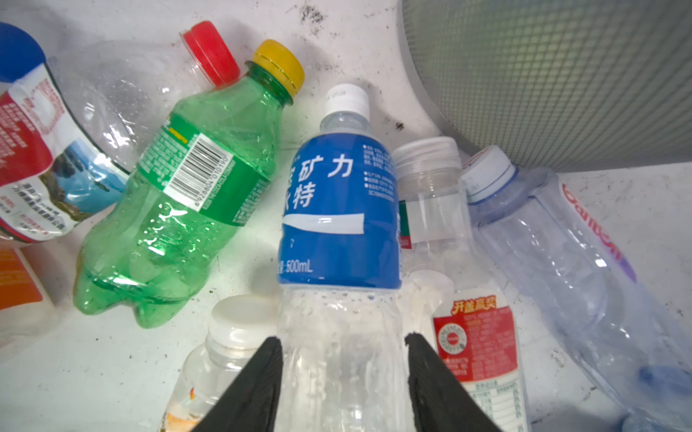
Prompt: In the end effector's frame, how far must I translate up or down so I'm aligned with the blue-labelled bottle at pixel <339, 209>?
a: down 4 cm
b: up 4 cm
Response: b: up 4 cm

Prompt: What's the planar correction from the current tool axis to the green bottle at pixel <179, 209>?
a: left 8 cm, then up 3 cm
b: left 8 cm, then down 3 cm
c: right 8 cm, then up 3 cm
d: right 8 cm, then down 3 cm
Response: a: left 8 cm, then up 3 cm

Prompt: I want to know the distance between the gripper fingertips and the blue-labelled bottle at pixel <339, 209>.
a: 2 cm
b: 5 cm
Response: b: 5 cm

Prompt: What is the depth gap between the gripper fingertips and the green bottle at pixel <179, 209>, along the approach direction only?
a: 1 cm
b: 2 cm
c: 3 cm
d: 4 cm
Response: d: 4 cm

